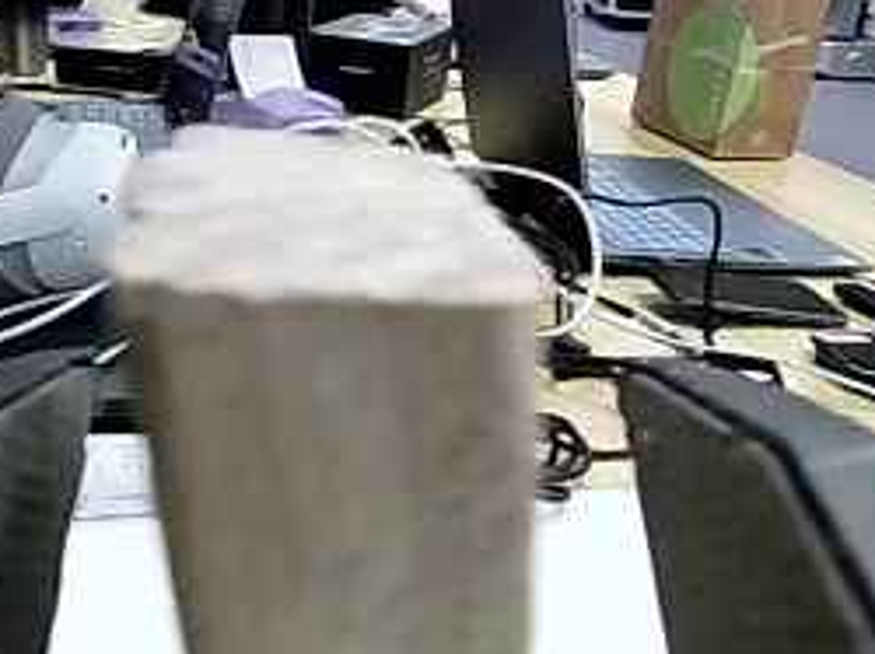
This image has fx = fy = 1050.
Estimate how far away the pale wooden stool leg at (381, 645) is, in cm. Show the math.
Physical span ≈ 3.1 cm
Opposite edges: (183, 645), (530, 645)
Span in the image = 530 - 183 = 347 px
Depth = focal length * physical span / span in the image = 1050 * 3.1 / 347 = 9.4 cm
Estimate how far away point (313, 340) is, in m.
0.076
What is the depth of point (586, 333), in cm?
72.8
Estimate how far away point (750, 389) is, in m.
0.086
